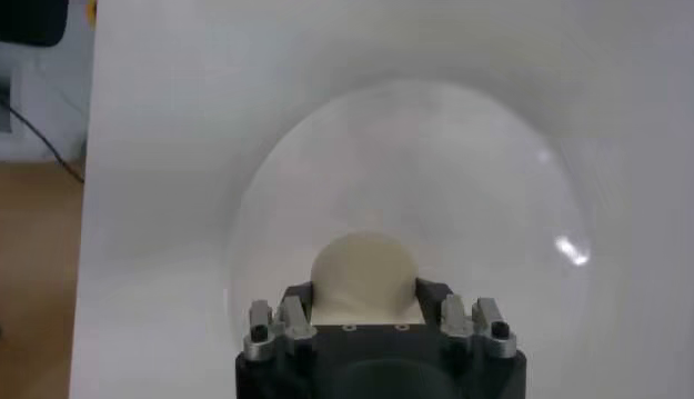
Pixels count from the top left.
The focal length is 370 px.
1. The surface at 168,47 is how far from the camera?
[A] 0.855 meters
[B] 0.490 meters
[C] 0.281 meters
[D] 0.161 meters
[C]
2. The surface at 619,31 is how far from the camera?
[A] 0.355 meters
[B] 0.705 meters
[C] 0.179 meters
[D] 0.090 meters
[A]
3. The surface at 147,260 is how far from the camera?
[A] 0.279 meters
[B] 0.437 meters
[A]
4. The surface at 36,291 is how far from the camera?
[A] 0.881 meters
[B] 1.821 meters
[A]
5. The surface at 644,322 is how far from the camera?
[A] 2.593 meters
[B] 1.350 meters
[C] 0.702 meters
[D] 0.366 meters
[D]
